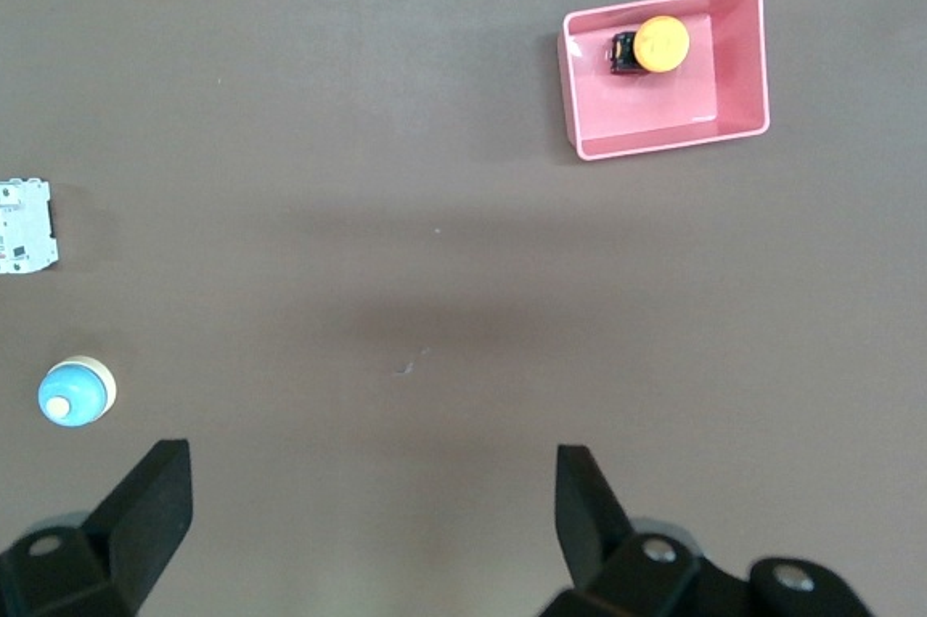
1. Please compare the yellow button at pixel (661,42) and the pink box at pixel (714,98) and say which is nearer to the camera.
The yellow button
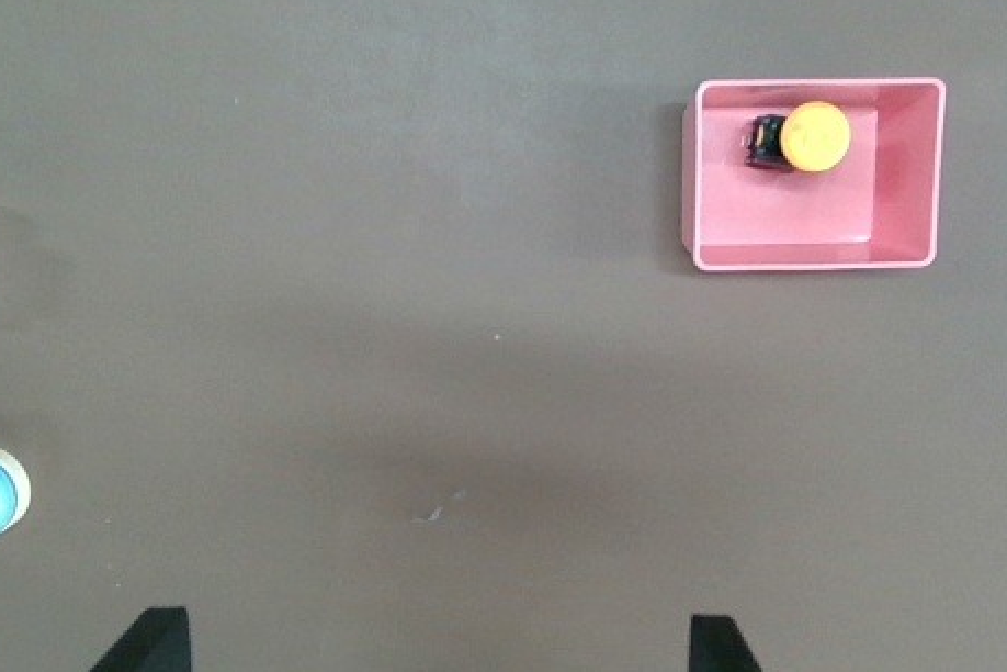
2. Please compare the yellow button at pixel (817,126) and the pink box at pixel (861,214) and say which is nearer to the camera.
The yellow button
